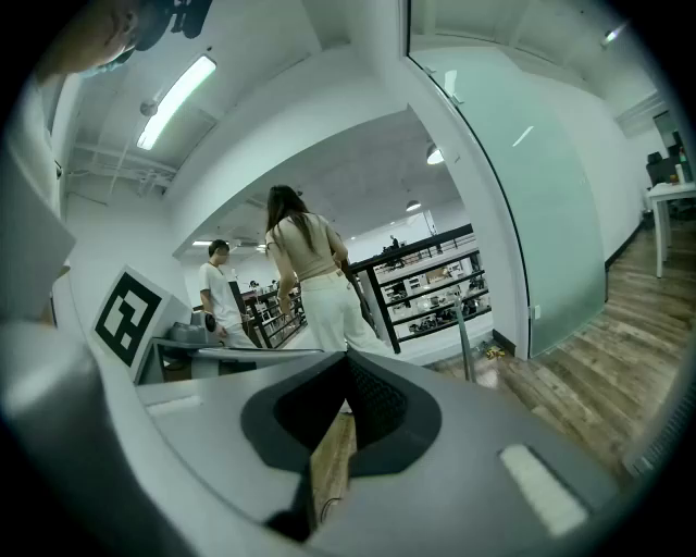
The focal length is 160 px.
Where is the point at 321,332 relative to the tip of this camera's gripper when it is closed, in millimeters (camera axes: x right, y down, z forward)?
(-149, 294, 823)

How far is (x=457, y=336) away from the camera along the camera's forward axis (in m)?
1.208

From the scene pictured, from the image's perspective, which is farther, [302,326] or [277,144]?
[302,326]

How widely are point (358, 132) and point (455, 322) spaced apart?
1946 millimetres

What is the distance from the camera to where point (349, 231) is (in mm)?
5590

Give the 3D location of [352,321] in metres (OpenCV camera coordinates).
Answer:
(0.030, 0.290, 0.967)

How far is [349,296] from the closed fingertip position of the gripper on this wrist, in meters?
0.852

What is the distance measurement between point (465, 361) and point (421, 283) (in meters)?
6.572

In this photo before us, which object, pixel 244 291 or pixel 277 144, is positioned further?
pixel 244 291

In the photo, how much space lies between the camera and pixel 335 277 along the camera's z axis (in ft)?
3.113

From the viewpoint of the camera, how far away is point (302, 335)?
269.7 cm

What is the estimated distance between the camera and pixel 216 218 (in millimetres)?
1635

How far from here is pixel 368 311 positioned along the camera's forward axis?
139.3cm

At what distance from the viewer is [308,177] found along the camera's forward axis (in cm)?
344.5

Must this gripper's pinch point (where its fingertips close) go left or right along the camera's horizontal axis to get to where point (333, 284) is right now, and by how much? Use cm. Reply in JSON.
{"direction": "left", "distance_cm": 7.6}

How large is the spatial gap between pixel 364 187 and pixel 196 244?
4.974m

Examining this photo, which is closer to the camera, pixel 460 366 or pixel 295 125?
pixel 460 366

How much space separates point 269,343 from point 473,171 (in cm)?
266.5

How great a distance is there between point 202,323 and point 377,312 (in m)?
1.363

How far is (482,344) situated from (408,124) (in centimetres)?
385.4

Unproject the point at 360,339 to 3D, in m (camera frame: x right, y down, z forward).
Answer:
(0.080, 0.423, 0.998)

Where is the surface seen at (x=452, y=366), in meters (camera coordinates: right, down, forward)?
(0.813, 0.717, 1.046)

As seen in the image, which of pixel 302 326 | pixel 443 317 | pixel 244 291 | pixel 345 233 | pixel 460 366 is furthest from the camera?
pixel 345 233

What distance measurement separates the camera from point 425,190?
16.289 feet

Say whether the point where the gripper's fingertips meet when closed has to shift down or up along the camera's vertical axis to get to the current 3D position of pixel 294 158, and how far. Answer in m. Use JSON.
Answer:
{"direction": "up", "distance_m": 1.151}

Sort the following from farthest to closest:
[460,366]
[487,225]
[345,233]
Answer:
[345,233] > [460,366] > [487,225]

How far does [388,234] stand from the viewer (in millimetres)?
5768
